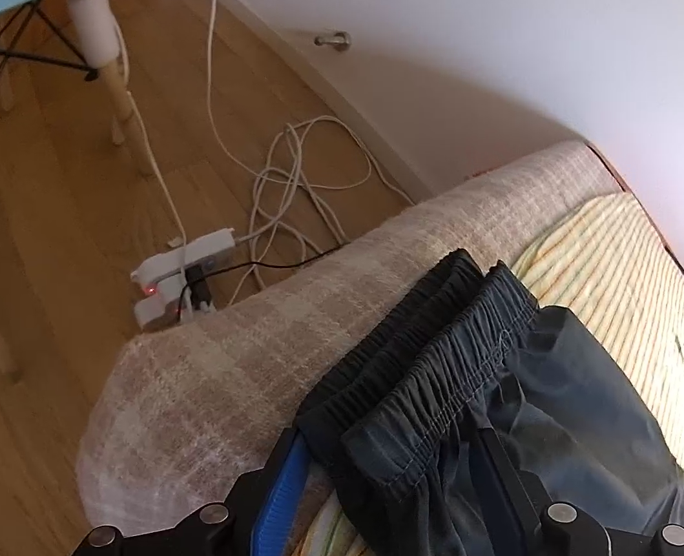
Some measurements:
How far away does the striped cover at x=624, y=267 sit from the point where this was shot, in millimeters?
289 millimeters
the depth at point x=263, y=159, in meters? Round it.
0.70 meters
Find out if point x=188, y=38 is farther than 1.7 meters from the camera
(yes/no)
no
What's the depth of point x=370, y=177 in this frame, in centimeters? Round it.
80 centimeters
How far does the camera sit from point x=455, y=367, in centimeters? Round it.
13 centimeters
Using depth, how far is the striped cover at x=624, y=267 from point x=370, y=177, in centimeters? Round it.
58 centimeters
